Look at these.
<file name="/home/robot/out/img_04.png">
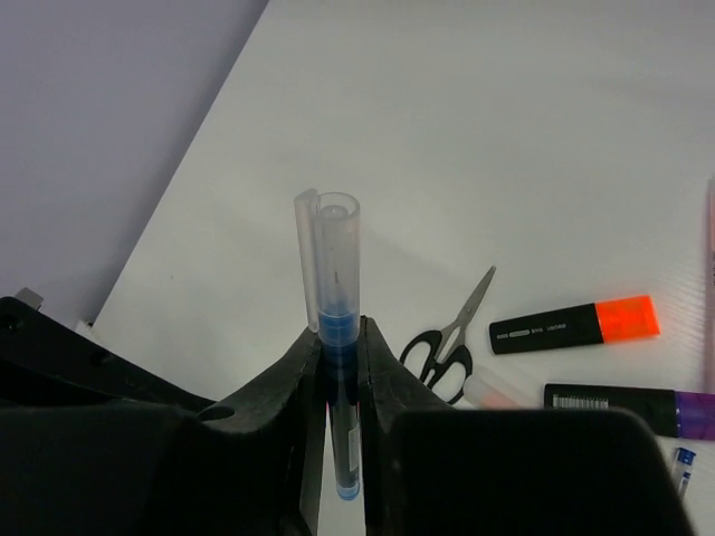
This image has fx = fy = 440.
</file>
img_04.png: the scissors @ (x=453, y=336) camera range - 346 mm
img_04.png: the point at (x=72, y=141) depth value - 524 mm
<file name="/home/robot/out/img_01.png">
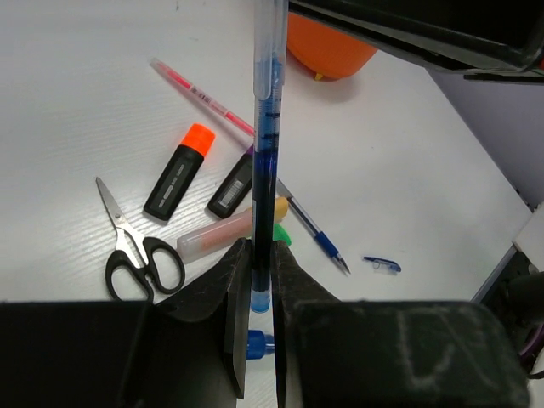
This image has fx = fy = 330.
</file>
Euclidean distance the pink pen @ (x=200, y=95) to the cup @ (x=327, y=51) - 182 mm
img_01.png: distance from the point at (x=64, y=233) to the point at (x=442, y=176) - 505 mm
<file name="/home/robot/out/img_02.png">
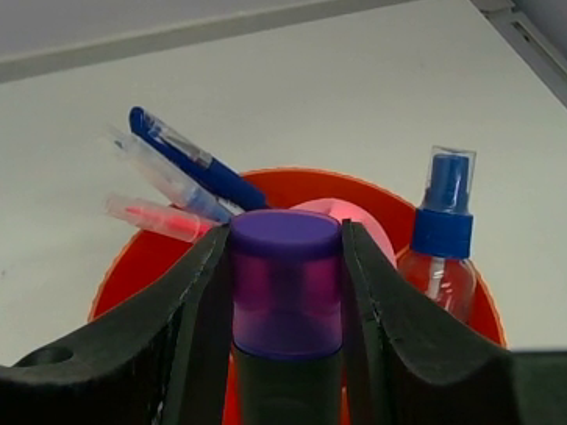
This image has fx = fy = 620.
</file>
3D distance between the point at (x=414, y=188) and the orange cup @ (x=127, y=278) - 211 mm
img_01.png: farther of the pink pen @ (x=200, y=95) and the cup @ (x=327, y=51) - the cup
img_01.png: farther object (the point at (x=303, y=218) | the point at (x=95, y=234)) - the point at (x=303, y=218)
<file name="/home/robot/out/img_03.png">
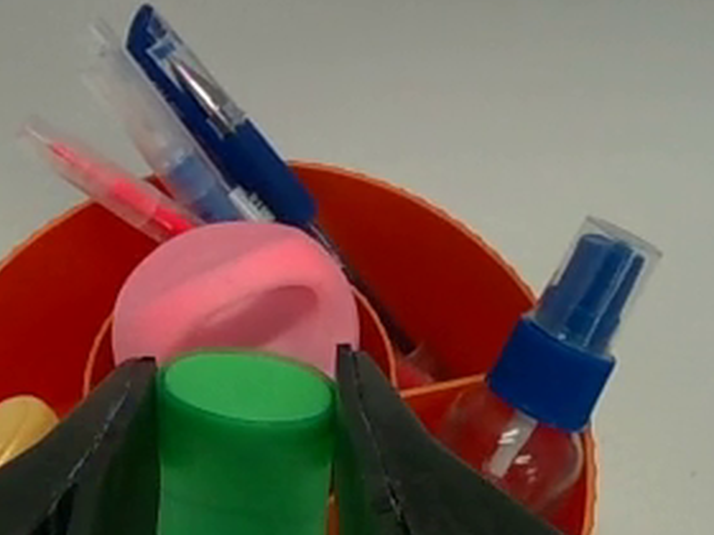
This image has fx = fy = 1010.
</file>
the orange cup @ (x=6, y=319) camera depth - 239 mm
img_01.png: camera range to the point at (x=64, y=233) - 249 mm
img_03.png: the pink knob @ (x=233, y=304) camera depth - 164 mm
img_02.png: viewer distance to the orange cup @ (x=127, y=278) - 237 mm
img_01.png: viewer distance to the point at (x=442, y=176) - 518 mm
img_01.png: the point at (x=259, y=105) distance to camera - 134 mm
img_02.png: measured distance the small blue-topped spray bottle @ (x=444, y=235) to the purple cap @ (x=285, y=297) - 106 mm
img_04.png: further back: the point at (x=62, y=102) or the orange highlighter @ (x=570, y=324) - the point at (x=62, y=102)
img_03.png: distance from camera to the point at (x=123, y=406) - 121 mm
